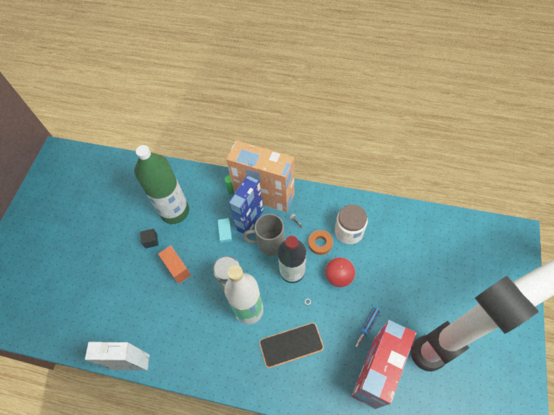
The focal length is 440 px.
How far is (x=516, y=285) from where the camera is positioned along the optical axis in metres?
0.713

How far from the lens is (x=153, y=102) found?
7.669 feet

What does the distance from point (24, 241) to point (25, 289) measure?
0.487ft

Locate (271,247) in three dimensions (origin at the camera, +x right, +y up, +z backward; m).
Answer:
(-0.014, -0.108, -1.183)

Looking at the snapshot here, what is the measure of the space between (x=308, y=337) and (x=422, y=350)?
0.903ft

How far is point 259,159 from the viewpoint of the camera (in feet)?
3.759

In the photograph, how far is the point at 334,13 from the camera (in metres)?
2.599

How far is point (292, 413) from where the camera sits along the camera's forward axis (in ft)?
3.446

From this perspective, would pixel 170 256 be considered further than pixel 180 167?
No

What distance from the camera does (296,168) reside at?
2.117 metres

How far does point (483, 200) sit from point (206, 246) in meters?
1.361

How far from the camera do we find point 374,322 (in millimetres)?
1130

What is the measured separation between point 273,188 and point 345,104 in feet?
4.073

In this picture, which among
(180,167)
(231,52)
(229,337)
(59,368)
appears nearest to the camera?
(229,337)

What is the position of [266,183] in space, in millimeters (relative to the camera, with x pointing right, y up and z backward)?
(-29, 64, -1186)

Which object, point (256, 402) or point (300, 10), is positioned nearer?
point (256, 402)

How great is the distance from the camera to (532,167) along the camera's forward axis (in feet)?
6.792
